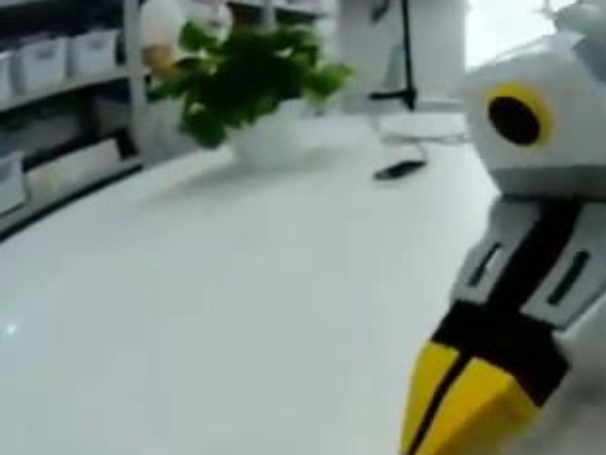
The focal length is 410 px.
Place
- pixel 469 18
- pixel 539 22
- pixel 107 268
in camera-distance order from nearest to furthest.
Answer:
pixel 107 268
pixel 539 22
pixel 469 18

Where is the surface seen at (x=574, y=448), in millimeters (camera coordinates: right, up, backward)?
(111, -88, -125)

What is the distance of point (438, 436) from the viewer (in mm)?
123

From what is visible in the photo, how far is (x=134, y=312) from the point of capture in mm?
314

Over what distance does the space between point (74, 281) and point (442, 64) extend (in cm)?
518.6

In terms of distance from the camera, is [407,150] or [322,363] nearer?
[322,363]

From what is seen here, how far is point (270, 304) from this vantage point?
0.29 metres

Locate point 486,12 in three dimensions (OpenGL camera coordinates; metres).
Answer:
(2.036, 2.819, -4.291)

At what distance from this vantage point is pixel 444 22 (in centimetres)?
458.1

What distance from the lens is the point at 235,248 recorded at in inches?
15.88

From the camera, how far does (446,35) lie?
15.147ft

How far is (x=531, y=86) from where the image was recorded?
0.392 feet

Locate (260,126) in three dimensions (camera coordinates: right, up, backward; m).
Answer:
(-0.082, 0.184, -0.734)

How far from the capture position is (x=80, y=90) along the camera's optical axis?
6.764 ft

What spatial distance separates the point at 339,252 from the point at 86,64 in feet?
7.20

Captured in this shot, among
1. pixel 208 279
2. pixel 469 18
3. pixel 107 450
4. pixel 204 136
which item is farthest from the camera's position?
pixel 469 18

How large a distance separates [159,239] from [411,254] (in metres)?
0.31

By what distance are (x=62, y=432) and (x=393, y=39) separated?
17.314 feet

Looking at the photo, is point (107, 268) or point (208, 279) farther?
point (107, 268)

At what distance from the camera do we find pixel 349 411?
17.6 cm

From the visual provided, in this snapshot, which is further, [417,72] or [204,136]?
[417,72]

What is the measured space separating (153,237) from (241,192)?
0.17 m

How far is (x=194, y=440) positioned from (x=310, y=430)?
5.8cm
